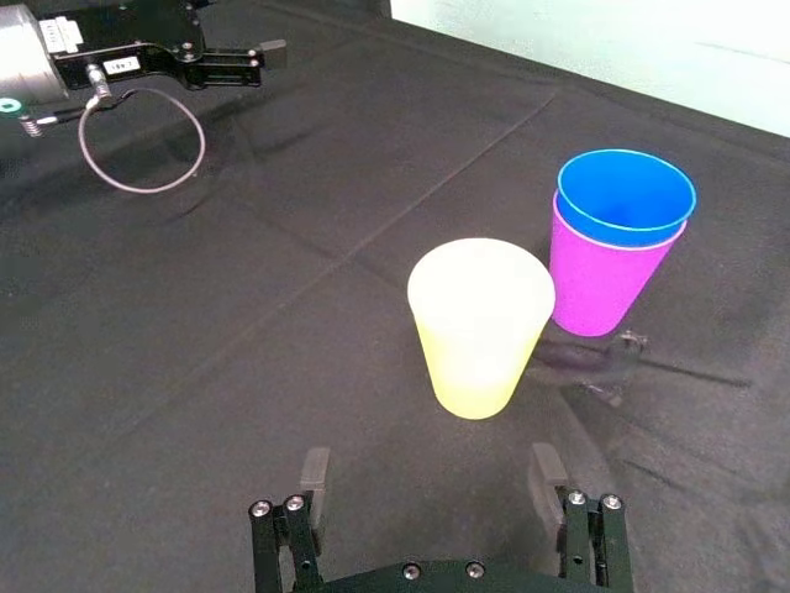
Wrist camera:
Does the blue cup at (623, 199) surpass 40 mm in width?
Yes.
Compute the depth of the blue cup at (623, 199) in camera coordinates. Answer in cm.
27.0
